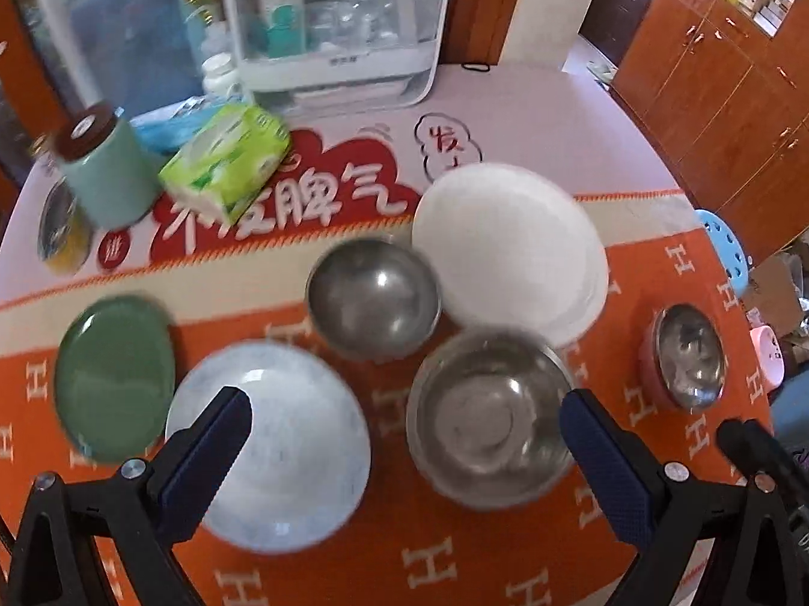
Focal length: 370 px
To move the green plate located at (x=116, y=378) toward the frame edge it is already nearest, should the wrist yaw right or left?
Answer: Right
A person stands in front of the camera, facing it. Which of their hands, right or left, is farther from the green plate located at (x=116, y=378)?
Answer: Left
